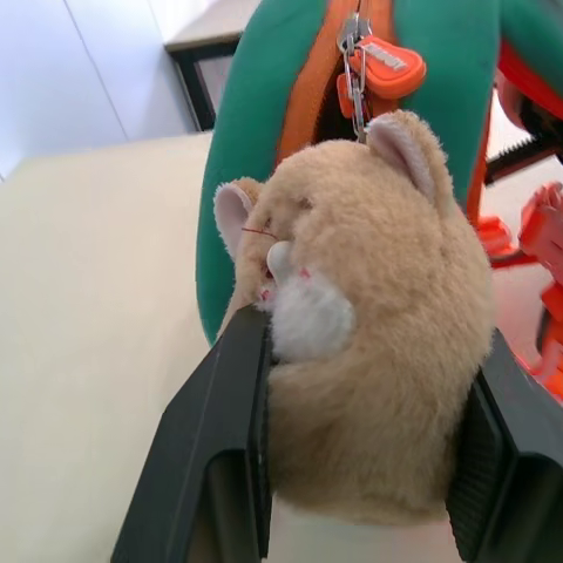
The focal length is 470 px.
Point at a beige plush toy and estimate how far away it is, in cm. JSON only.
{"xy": [377, 317], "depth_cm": 6.7}
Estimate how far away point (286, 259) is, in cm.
7.7
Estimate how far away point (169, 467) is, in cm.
5.9
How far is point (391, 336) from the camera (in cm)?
6.6
